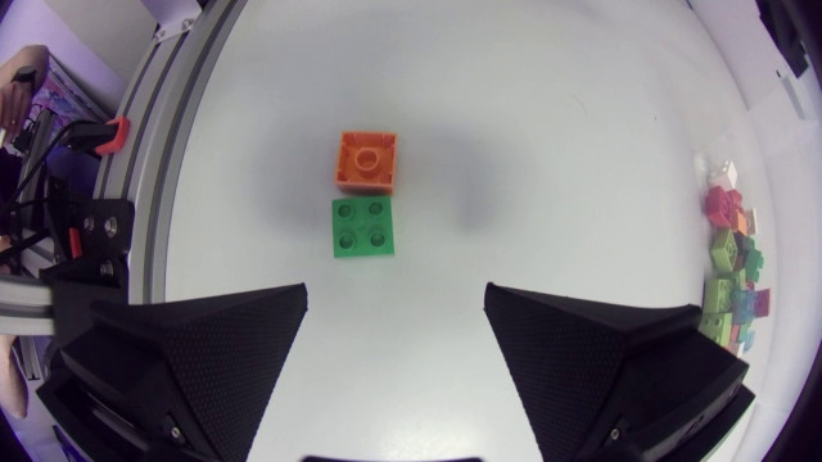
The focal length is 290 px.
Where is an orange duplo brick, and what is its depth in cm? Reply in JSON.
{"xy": [366, 155], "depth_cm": 15.9}
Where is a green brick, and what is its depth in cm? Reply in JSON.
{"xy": [361, 213], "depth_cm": 15.2}
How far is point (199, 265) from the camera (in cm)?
16.5
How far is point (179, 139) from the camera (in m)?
0.174
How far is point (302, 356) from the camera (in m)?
0.155
